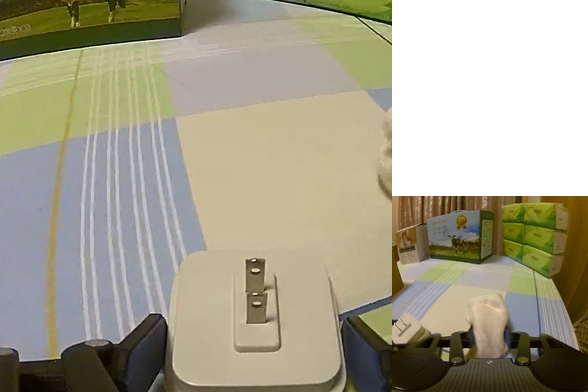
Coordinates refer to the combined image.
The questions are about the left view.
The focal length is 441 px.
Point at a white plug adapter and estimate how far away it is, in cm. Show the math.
Pixel: (255, 344)
Edge pixels: (169, 338), (339, 336)
Span in the image = √((339 − 169)² + (338 − 336)²) = 170 px
Real span ≈ 5.5 cm
Distance = focal length × real span / span in the image = 441 × 5.5 / 170 = 14.3 cm
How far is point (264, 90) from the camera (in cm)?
31.9
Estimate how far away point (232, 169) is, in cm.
25.0
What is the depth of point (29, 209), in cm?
22.3
